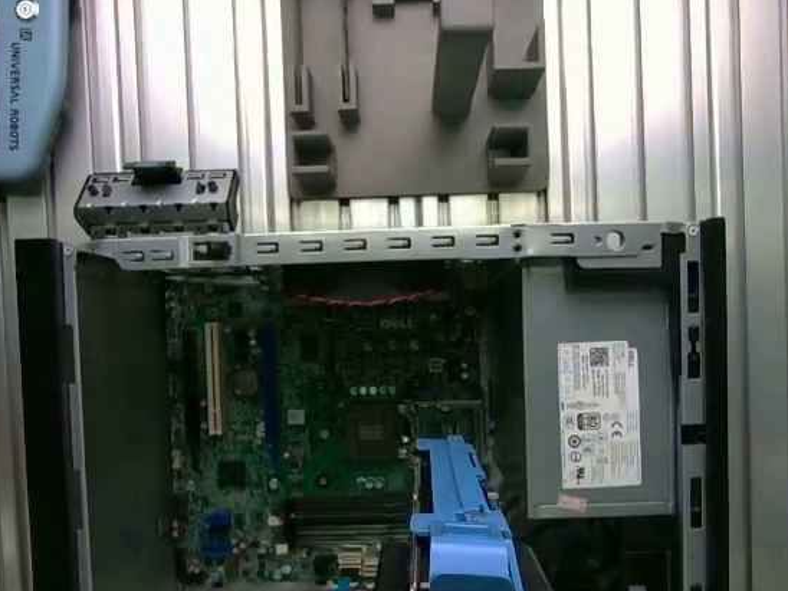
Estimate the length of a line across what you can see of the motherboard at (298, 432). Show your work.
Physical size ≈ 24.2 cm
Edge pixels: (171, 432), (483, 432)
Apparent size = 483 − 171 = 312 px
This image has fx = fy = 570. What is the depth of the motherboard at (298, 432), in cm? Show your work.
Distance = focal length × physical size ÷ apparent size = 570 × 24.2 ÷ 312 = 44.2 cm
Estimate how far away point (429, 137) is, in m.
0.45
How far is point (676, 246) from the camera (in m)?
0.29
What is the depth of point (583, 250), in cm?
28.5
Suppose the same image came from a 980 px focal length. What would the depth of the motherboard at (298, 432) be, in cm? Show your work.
Distance = focal length × physical size ÷ apparent size = 980 × 24.2 ÷ 312 = 76.0 cm
